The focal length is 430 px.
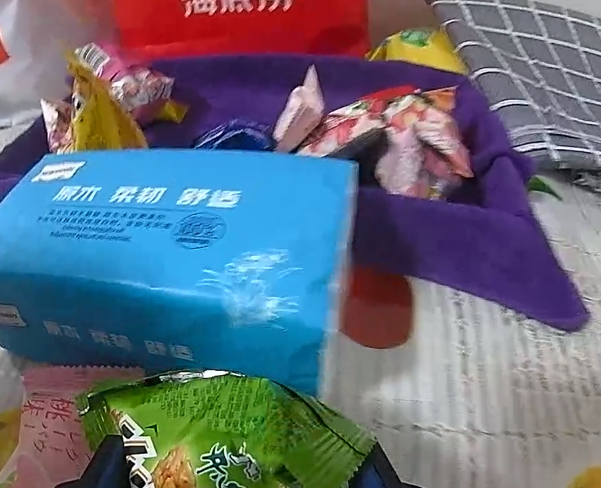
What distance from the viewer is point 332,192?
0.510ft

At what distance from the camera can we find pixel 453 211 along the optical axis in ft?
0.613

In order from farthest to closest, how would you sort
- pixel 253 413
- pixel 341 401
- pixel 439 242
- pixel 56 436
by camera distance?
pixel 439 242, pixel 341 401, pixel 56 436, pixel 253 413

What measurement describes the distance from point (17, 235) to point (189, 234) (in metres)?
0.074

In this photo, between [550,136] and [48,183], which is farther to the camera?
[550,136]

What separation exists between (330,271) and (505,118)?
9.12 inches

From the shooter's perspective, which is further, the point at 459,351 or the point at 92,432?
the point at 459,351

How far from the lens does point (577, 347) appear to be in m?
0.175

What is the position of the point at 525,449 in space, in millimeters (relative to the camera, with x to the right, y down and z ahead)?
(92, 74, 139)

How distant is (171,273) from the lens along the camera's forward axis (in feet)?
0.413

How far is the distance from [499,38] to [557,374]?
0.318m

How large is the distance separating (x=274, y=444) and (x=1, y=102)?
45.6 cm

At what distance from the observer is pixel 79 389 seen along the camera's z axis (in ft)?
0.444

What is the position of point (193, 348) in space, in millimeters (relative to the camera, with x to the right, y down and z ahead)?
(-35, 34, 134)

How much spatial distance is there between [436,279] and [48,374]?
0.584 ft

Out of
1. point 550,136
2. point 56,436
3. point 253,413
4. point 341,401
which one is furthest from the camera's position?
point 550,136

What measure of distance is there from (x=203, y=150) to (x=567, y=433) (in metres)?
0.195

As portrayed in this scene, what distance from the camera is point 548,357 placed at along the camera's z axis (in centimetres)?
17.2

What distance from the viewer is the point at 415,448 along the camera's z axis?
141 mm

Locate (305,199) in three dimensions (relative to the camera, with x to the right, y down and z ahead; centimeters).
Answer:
(0.2, -1.6, 15.0)

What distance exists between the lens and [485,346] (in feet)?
0.578

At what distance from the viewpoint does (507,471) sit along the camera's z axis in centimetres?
13.3

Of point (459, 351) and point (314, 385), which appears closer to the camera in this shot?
point (314, 385)
